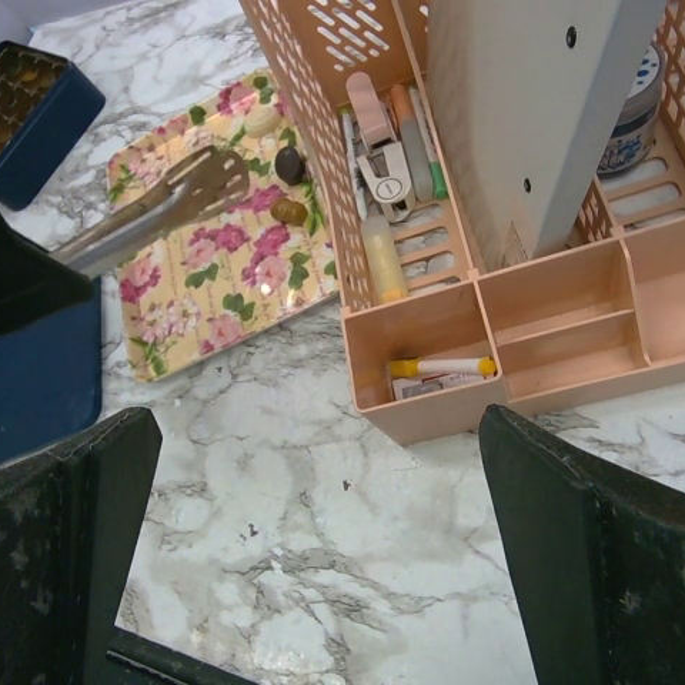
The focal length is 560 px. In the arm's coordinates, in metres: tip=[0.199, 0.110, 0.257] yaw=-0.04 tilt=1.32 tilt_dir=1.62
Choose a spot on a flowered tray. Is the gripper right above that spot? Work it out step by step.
Flowered tray: at (227, 277)
Going straight down, the gripper lands at: (468, 528)
Error right in the image: about -0.188 m
Error up in the image: about 0.225 m
Image right, in the arm's axes = (cos(yaw), sin(yaw)) = (cos(-0.04), sin(-0.04)) = (0.999, -0.040)
Image up, in the arm's axes = (-sin(yaw), cos(yaw)) = (0.040, 0.999)
Move = error right * image right + error up * image up = -0.188 * (0.999, -0.040) + 0.225 * (0.040, 0.999) = (-0.179, 0.232) m
Goal = tip + move = (0.199, 0.110) + (-0.179, 0.232) = (0.020, 0.342) m
Distance to move = sqrt((-0.179)^2 + 0.232^2) = 0.293 m
Lined up (within 0.02 m)? 0.293 >= 0.02, so no
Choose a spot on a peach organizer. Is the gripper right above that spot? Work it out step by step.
Peach organizer: at (678, 300)
Going straight down, the gripper lands at: (468, 528)
Error right in the image: about 0.146 m
Error up in the image: about 0.123 m
Image right, in the arm's axes = (cos(yaw), sin(yaw)) = (cos(-0.04), sin(-0.04)) = (0.999, -0.040)
Image up, in the arm's axes = (-sin(yaw), cos(yaw)) = (0.040, 0.999)
Move = error right * image right + error up * image up = 0.146 * (0.999, -0.040) + 0.123 * (0.040, 0.999) = (0.151, 0.117) m
Goal = tip + move = (0.199, 0.110) + (0.151, 0.117) = (0.350, 0.227) m
Distance to move = sqrt(0.151^2 + 0.117^2) = 0.191 m
Lined up (within 0.02 m)? 0.191 >= 0.02, so no
